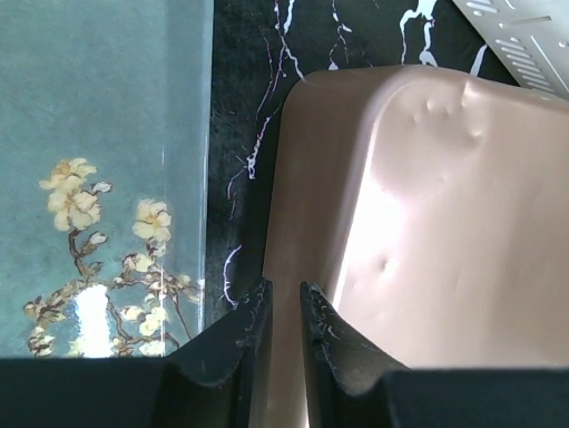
For pixel (95, 75) versus pixel (413, 19), closer to the camera is pixel (95, 75).
Between pixel (325, 344) and pixel (264, 249), the one closer to the camera is pixel (325, 344).
Seen from the camera, pixel (561, 330) lies at a depth of 207 mm.
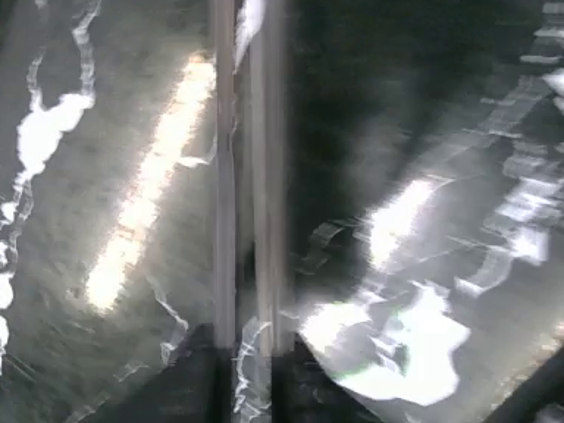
Seen from the camera, pixel (85, 113) lies at a depth of 157 mm.
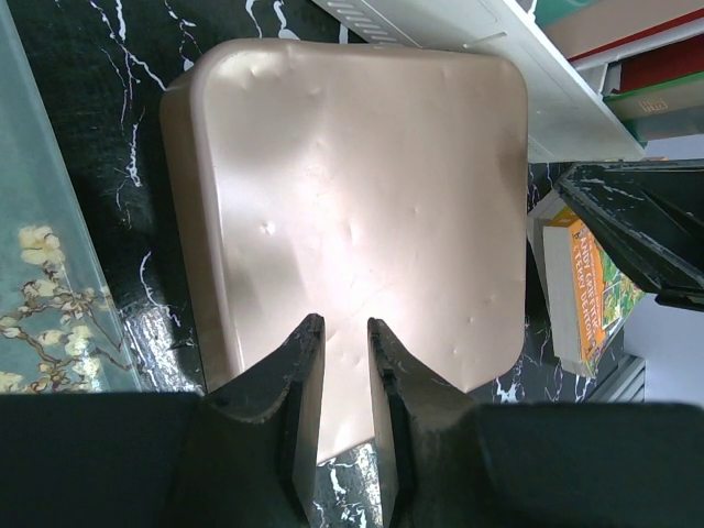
Seen from the camera, pixel (94, 385) lies at a depth of 189 mm.
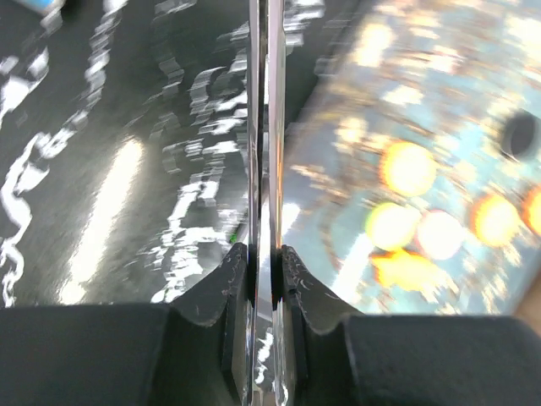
Seen from the camera, pixel (445, 57) lies at a depth of 306 mm.
